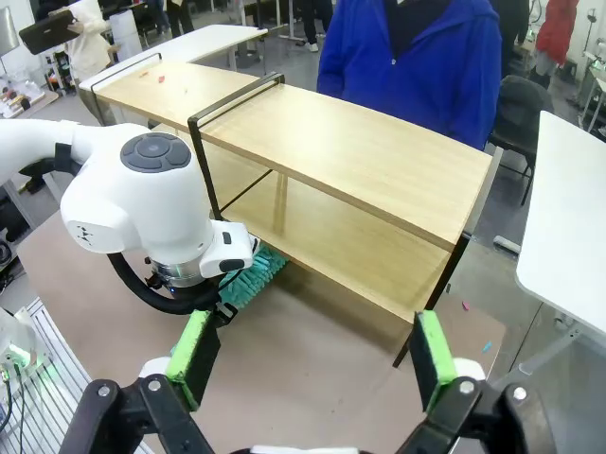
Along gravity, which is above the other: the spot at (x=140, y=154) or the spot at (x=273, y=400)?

The spot at (x=140, y=154).

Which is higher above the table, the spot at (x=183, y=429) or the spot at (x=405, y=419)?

The spot at (x=183, y=429).

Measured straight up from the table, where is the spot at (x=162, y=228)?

36.1 centimeters.

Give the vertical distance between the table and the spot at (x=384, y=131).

34.5 centimeters.

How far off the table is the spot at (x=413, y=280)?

16.5 centimeters.

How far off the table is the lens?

59.7 centimeters.

